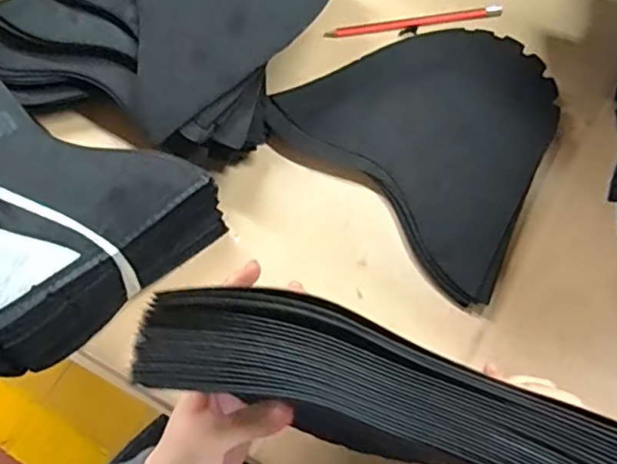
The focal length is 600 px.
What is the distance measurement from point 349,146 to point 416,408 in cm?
31.1

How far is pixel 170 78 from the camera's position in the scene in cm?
51.8

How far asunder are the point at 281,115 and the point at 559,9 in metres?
0.306

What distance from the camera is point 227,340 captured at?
0.286m

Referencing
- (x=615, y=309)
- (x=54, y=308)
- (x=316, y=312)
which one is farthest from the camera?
(x=615, y=309)

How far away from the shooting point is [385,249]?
53.0 cm

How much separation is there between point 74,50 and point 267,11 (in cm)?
18.1

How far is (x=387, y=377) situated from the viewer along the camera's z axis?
29.6 centimetres

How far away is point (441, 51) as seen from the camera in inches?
22.42

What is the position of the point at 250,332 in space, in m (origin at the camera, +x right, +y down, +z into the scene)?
(-0.028, 0.049, 0.289)

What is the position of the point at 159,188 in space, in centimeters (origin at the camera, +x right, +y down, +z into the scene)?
(-11.9, -3.4, 47.9)

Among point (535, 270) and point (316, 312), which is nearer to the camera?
point (316, 312)

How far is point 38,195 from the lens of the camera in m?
0.475

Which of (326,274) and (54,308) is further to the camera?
(326,274)

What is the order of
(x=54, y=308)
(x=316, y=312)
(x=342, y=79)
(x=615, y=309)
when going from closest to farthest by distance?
(x=316, y=312) → (x=54, y=308) → (x=615, y=309) → (x=342, y=79)

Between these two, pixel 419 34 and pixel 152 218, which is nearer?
pixel 152 218

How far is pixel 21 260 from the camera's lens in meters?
0.443

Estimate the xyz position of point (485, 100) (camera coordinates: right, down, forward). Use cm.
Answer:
(16.0, -11.8, 55.0)

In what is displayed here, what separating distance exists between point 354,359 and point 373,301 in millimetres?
224

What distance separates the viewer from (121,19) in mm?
536

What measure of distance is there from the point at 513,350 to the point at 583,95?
254mm

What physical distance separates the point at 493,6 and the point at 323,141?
0.227 meters

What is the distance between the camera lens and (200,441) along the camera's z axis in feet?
1.093
